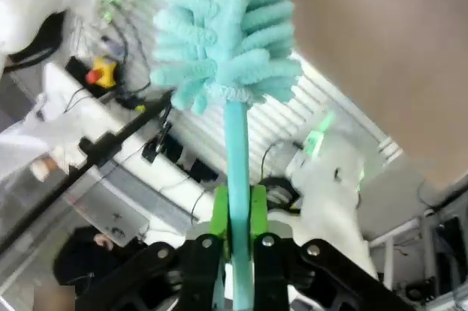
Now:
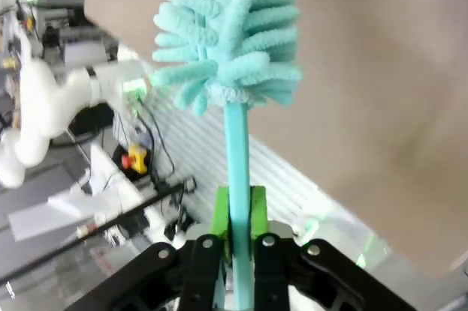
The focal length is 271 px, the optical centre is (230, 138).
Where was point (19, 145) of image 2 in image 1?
out of view
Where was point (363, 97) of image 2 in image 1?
[409, 19]
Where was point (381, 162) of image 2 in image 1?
[415, 80]
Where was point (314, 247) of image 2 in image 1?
on the gripper
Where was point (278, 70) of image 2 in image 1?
moved
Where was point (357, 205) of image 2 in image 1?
[386, 117]
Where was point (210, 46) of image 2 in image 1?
moved
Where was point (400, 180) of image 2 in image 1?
[427, 98]
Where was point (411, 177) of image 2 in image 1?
[436, 97]
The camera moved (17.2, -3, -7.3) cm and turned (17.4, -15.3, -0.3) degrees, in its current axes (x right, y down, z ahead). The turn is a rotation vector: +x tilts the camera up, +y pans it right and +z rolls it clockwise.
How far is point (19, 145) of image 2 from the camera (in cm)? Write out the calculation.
Match in image 1: out of view, so can't triangulate
Depth: about 70.9 cm
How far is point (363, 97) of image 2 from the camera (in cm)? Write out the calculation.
Match in image 1: (409, 19)
Lens distortion: too large to triangulate
Depth: about 35.7 cm
